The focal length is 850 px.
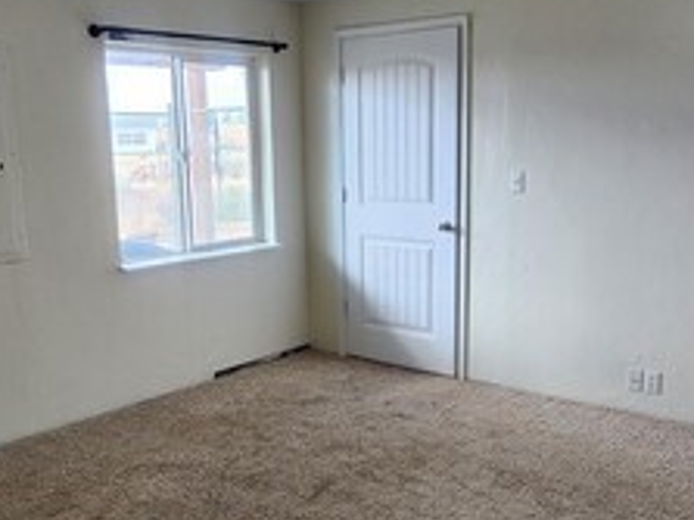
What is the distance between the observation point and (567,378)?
4352 mm

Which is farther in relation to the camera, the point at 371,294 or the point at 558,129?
the point at 371,294

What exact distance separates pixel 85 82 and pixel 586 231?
250 centimetres

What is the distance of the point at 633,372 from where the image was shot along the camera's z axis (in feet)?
13.5

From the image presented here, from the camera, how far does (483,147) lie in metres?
4.51

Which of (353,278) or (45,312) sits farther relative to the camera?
(353,278)

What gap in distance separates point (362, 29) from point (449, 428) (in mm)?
2286

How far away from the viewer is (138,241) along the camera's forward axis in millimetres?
4543

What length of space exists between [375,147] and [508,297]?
1.16 m

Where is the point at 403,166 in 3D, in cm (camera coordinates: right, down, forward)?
(32, -51, 483)

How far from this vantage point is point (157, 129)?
4.52 m

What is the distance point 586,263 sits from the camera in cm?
420

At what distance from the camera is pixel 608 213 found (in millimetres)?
4100

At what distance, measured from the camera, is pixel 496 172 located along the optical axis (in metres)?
4.47

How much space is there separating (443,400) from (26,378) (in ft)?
6.72

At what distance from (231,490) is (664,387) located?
6.93 ft

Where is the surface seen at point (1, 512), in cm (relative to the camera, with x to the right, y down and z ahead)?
(-129, 95, 315)

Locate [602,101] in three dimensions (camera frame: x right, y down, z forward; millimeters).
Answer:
(1206, -739, 4065)

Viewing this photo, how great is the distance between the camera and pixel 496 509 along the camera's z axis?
3086 millimetres

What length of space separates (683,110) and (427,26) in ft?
4.67

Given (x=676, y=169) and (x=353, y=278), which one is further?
(x=353, y=278)
